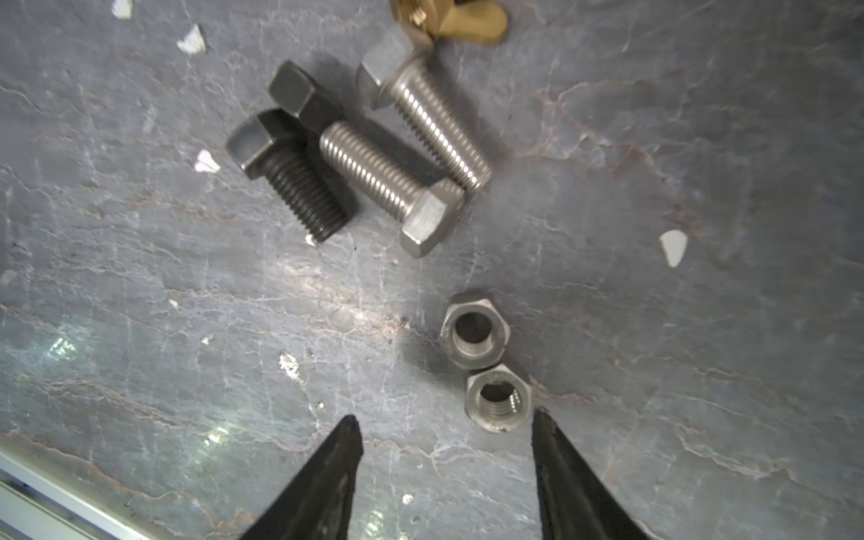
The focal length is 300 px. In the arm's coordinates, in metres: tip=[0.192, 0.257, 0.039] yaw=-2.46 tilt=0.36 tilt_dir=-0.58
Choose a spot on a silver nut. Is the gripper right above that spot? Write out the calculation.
Silver nut: at (498, 403)
Where the gripper would land: (458, 384)
Gap right in the image ≈ 0.016 m
Gap up in the image ≈ -0.005 m
Image right, in the arm's axes = (cos(yaw), sin(yaw)) = (cos(-2.46), sin(-2.46)) = (-0.777, -0.630)
Image up, in the arm's axes = (-sin(yaw), cos(yaw)) = (0.630, -0.777)
Move = gap right × image right + gap up × image up = 0.016 × (-0.777, -0.630) + (-0.005) × (0.630, -0.777) = (-0.016, -0.006) m
New position = tip + move = (0.192, 0.257) + (-0.016, -0.006) = (0.176, 0.251) m
Length of the move = √((-0.016)² + (-0.006)²) = 0.017 m
Lined up (within 0.02 m)? 0.017 < 0.02, so yes
